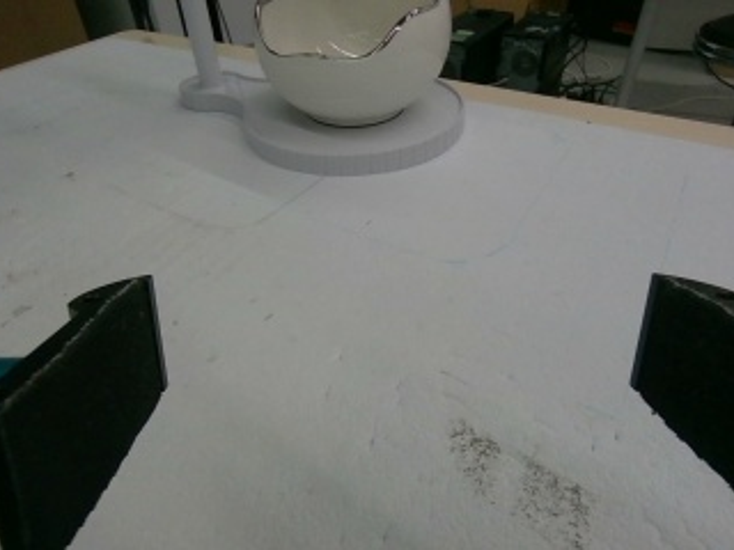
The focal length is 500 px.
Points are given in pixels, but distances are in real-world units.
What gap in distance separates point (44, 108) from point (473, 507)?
1.673 feet

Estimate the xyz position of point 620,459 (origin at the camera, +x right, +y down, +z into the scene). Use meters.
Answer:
(0.085, 0.062, 0.171)

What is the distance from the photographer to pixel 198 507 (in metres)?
0.162

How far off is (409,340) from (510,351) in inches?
1.64

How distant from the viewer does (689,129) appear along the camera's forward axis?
353 mm

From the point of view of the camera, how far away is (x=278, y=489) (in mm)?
166

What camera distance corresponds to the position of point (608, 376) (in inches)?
7.77

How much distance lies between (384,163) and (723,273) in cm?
19.2

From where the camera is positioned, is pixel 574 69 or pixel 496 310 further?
pixel 574 69

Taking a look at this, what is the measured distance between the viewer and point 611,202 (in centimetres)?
28.9

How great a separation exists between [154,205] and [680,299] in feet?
0.974

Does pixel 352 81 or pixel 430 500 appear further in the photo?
pixel 352 81

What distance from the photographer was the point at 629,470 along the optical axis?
0.167 m

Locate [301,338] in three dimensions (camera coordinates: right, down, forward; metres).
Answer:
(-0.029, 0.028, 0.218)

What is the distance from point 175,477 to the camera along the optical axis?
0.170m

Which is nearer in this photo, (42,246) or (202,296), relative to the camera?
(202,296)

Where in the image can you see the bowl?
(352,56)

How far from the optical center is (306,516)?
0.519 ft
